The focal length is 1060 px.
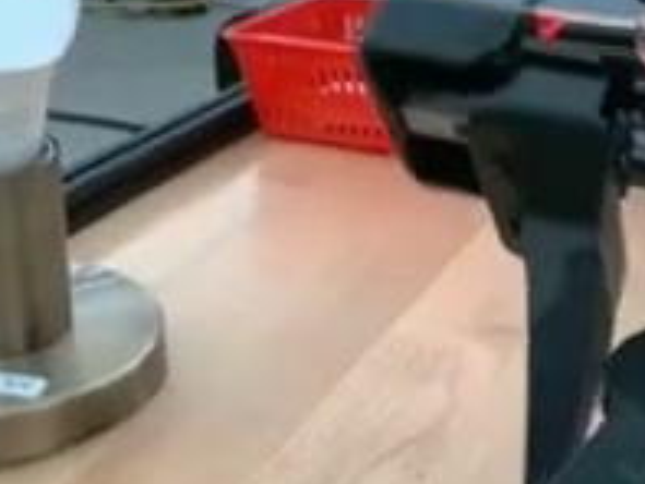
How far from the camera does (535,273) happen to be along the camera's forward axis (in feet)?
0.657

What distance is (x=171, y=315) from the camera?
0.415 meters

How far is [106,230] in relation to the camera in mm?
487

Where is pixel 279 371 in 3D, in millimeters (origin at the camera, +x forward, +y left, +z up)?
(373, 12, -44)

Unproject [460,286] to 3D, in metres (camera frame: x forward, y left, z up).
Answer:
(0.422, -0.056, -0.018)

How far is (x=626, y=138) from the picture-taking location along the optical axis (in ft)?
0.682

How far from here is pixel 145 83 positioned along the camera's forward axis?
11.295 ft

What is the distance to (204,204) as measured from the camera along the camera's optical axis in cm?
50.9

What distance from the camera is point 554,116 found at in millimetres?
199

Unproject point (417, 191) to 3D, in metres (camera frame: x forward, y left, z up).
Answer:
(0.508, -0.047, 0.024)

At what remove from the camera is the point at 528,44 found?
212 millimetres

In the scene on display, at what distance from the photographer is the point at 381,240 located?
0.465m
